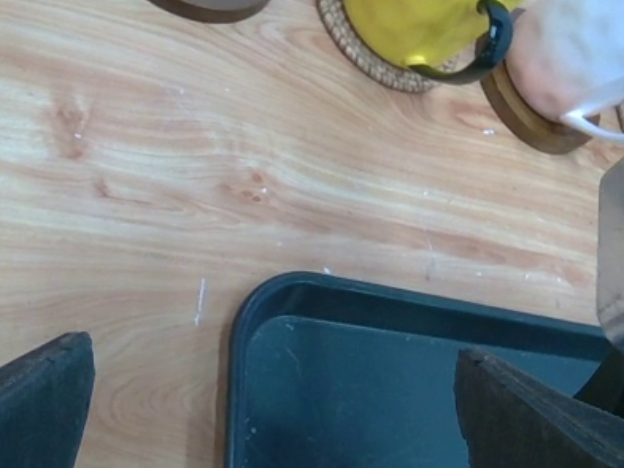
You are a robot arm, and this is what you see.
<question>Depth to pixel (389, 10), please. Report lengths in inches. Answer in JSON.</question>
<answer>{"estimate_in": 13.6}</answer>
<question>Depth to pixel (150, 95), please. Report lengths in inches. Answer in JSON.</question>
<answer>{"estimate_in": 11.8}</answer>
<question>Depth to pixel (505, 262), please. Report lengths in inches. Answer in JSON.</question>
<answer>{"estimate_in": 15.1}</answer>
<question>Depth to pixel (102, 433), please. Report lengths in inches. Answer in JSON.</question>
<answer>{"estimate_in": 9.3}</answer>
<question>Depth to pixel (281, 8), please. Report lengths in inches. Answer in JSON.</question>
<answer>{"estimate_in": 14.3}</answer>
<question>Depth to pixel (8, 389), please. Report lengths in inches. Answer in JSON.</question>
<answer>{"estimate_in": 4.0}</answer>
